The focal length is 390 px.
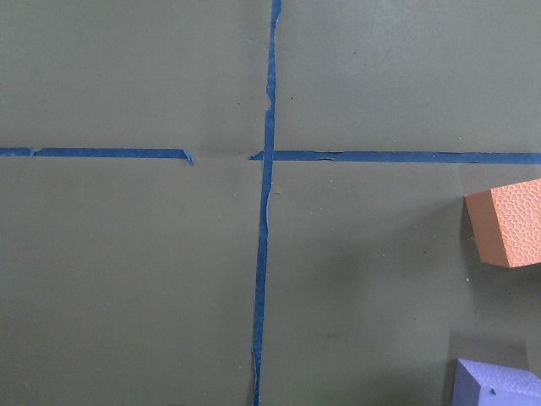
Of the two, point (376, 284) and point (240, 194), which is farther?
point (240, 194)

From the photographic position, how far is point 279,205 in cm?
38.2

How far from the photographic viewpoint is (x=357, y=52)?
0.377 metres

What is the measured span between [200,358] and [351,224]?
0.198 meters

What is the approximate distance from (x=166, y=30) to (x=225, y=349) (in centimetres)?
33.5

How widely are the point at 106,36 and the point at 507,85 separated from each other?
1.335 ft

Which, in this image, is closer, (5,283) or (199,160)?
(199,160)

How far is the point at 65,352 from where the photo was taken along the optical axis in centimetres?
41.3

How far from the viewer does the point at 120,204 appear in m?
0.412

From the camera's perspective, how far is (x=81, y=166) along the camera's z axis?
0.423 meters

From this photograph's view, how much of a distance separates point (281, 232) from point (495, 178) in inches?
7.87

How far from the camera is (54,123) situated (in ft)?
1.416

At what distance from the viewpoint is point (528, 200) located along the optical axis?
0.941ft

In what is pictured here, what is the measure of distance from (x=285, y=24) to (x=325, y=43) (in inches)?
1.81

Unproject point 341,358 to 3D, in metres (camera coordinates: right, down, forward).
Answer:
(0.065, 0.145, 0.363)

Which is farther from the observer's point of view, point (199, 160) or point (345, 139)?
point (199, 160)

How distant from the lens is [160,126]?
40.9 cm

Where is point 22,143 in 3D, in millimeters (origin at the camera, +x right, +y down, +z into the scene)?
(-280, -66, 438)

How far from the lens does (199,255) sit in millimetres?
393

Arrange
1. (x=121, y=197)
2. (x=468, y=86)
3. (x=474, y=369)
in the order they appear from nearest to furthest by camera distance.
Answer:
(x=474, y=369), (x=468, y=86), (x=121, y=197)

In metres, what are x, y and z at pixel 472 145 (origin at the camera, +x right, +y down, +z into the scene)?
(0.182, -0.051, 0.353)

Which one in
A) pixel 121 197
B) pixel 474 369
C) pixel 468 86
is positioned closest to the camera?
pixel 474 369

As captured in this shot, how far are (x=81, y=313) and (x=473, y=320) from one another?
0.385 m
